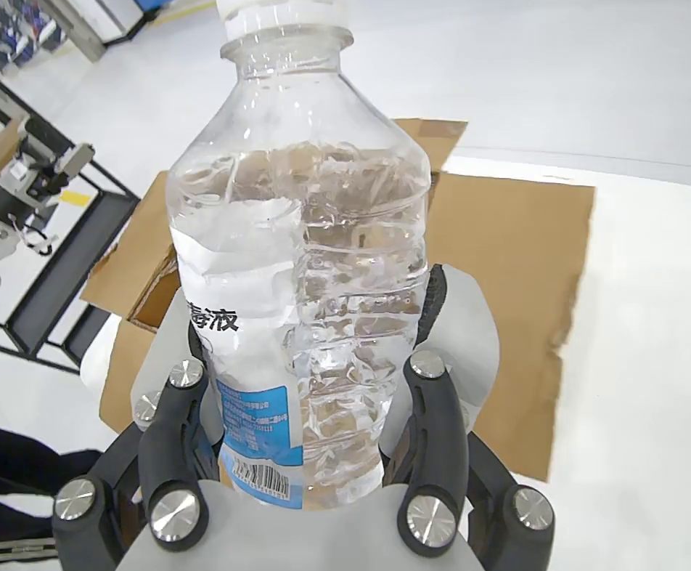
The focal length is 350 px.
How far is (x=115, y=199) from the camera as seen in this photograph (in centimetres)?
145.5

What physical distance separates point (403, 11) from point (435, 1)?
0.587 ft

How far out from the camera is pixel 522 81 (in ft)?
4.571

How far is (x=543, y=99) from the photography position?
131.9 centimetres

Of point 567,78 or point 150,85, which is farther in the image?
point 150,85

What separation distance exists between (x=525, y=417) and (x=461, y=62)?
176.3 cm

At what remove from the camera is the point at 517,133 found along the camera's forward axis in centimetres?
129.6

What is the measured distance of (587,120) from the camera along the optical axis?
3.994ft

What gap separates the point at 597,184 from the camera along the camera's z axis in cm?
44.7

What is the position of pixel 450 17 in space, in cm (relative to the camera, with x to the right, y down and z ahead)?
(52.8, -136.1, 172.9)

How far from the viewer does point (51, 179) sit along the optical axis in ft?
1.394

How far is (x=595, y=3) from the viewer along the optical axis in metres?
1.440

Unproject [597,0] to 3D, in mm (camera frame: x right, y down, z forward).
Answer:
(1102, -1238, 1444)

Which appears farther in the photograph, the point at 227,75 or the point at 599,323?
the point at 227,75

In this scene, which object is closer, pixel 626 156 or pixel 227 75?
pixel 626 156

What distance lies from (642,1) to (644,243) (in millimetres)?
1733

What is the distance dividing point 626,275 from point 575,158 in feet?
3.233

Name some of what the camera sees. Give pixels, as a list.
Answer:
- bottle (300, 256)
